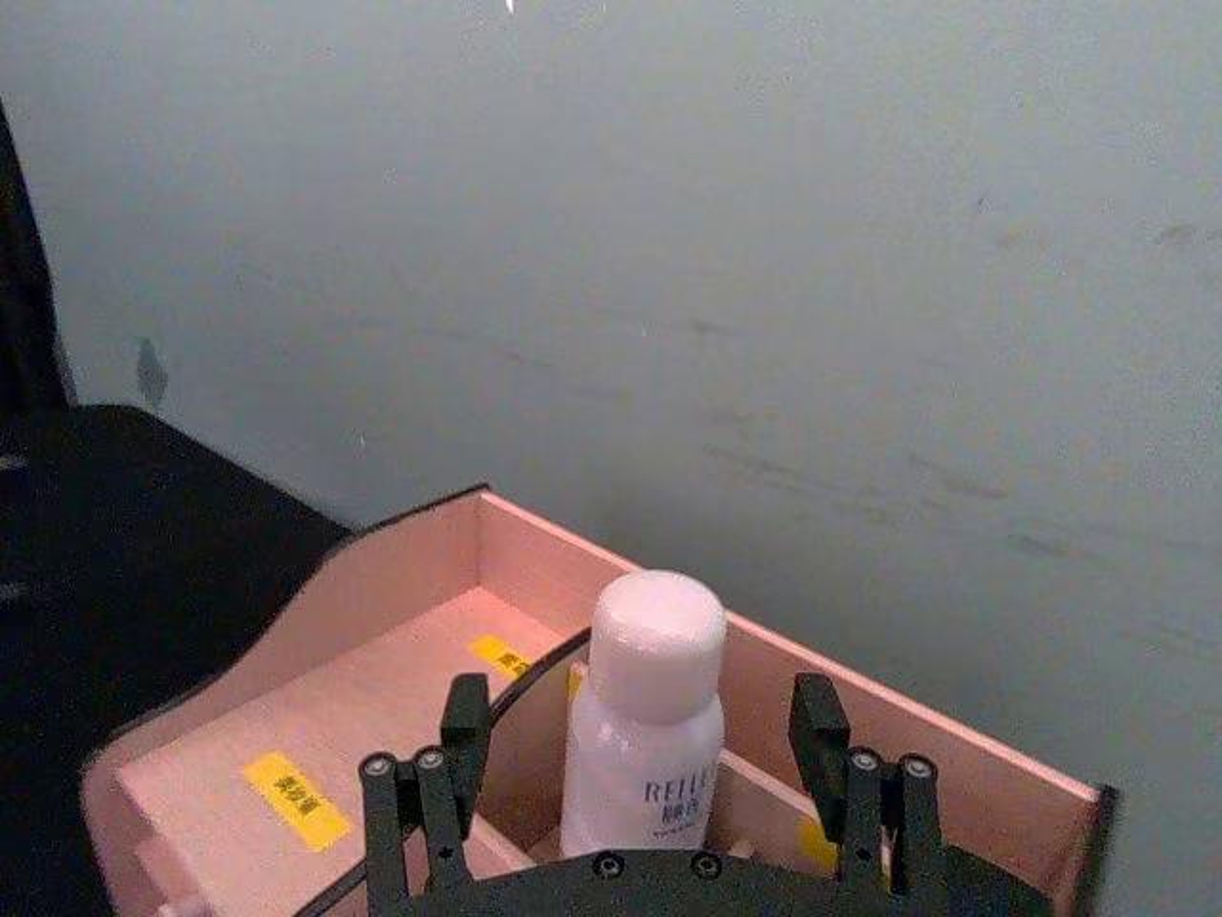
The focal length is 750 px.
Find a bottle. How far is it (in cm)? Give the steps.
Position in the image: (646, 725)
Edges: (570, 711), (723, 721)
Size in the image = sqrt((723 - 570)^2 + (721 - 711)^2) = 153 px
True size: about 4.2 cm
Depth = focal length * true size / size in the image = 750 * 4.2 / 153 = 20.6 cm
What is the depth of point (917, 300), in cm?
29.5
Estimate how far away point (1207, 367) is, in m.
0.246
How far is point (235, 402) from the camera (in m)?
0.657
